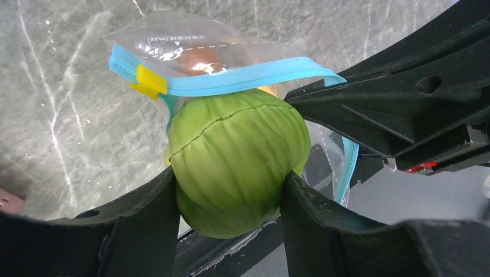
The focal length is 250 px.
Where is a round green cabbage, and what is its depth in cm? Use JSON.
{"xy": [238, 137], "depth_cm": 11.0}
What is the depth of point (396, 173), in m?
0.529
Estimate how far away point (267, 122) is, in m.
0.117
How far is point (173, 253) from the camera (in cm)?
11.4
